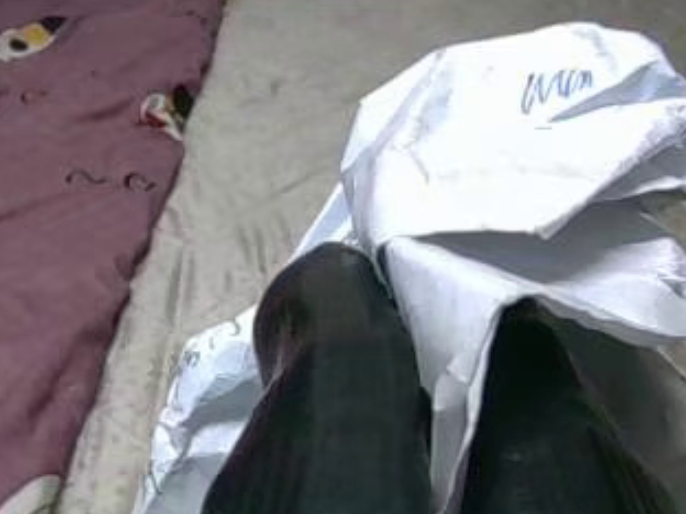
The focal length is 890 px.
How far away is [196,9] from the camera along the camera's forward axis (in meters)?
1.233

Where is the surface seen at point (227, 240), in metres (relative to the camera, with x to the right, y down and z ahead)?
(-0.106, -0.015, 0.829)

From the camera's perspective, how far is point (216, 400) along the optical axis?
0.114 metres

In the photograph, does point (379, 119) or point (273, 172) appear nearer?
point (379, 119)

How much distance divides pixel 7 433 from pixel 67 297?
15.5cm

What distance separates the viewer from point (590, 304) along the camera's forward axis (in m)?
0.078

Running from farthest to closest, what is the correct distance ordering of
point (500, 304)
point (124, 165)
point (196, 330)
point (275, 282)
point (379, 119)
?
1. point (124, 165)
2. point (196, 330)
3. point (379, 119)
4. point (275, 282)
5. point (500, 304)

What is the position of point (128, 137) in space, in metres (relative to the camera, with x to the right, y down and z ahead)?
(-0.226, -0.126, 0.948)

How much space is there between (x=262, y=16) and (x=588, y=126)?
1253 millimetres

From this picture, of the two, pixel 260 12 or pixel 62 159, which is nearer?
pixel 62 159

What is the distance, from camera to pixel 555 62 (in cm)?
10.8

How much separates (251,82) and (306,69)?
76 millimetres

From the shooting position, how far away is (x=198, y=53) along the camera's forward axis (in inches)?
44.77

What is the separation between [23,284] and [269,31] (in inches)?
24.72

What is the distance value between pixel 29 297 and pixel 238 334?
65.4cm

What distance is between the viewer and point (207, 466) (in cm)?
11.1

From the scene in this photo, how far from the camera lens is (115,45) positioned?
1137 mm

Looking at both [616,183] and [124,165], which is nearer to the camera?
[616,183]

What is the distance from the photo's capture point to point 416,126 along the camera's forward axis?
0.107 m

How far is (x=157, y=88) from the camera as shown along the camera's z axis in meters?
1.020

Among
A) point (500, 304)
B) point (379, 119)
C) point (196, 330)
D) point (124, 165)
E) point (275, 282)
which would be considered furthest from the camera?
point (124, 165)

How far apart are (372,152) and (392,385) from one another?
1.97 inches

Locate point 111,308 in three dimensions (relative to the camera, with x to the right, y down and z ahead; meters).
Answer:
(-0.187, 0.042, 0.726)
